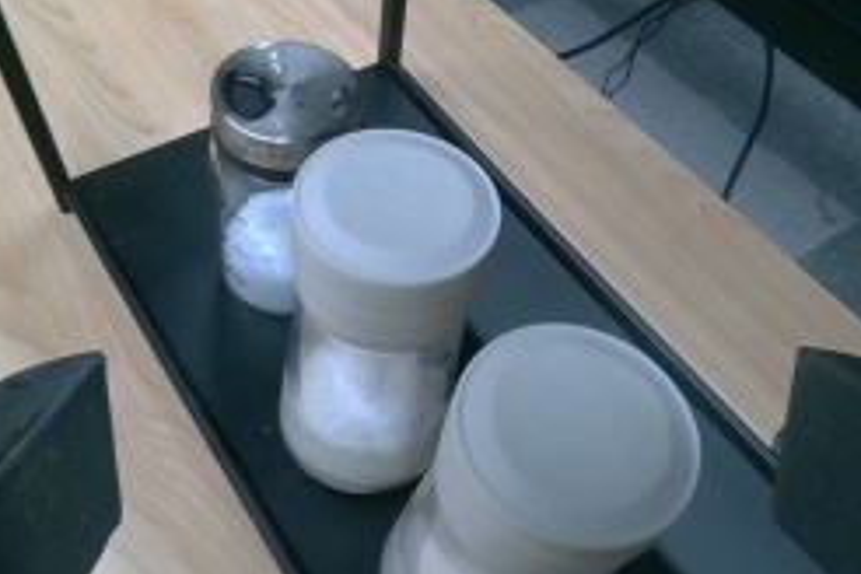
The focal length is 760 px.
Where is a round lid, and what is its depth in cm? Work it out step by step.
Location: (579, 432)
Edges: (488, 344), (666, 522)
Span in pixels = √((666 - 488)² + (522 - 344)²) = 252 px
Actual span ≈ 5.5 cm
Depth = focal length · actual span / span in pixels = 760 · 5.5 / 252 = 16.6 cm
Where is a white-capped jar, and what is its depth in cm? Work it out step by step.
Location: (397, 211)
Edges: (298, 306), (462, 317)
Span in pixels = √((462 - 298)² + (317 - 306)²) = 164 px
Actual span ≈ 4.8 cm
Depth = focal length · actual span / span in pixels = 760 · 4.8 / 164 = 22.2 cm
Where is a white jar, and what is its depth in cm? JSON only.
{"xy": [561, 477], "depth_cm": 16.5}
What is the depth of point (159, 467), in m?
0.319
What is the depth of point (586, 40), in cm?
164.3
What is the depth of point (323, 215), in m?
0.201
